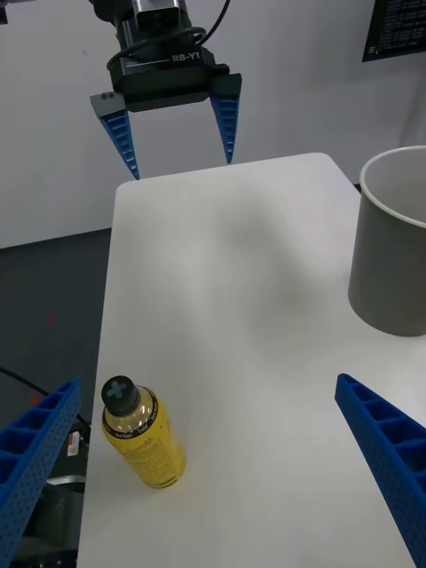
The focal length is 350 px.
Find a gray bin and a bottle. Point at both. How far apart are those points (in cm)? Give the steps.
Gray bin: at (395, 240), depth ≈ 42.8 cm
Bottle: at (141, 436), depth ≈ 32.4 cm
Offset across the image ≈ 35.3 cm
Depth offset = 42.8 − 32.4 = 10.4 cm
Straight-line distance = √(offset across the image² + depth offset²) = √(35.3² + 10.4²) = 36.8 cm
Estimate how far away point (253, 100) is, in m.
1.66
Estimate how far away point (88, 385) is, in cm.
138.4
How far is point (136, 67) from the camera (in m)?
0.37
